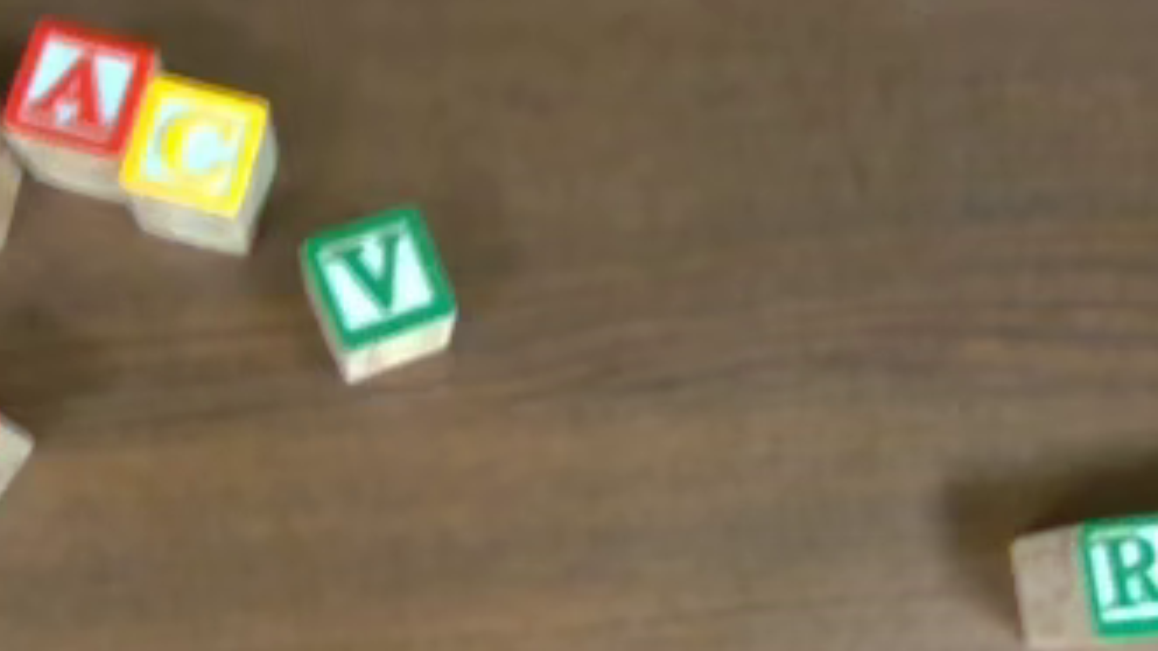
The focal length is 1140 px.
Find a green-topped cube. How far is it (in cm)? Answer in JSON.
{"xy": [376, 281], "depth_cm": 27.6}
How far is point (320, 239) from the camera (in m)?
0.276
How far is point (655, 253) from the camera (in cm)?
31.8
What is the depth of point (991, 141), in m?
0.336
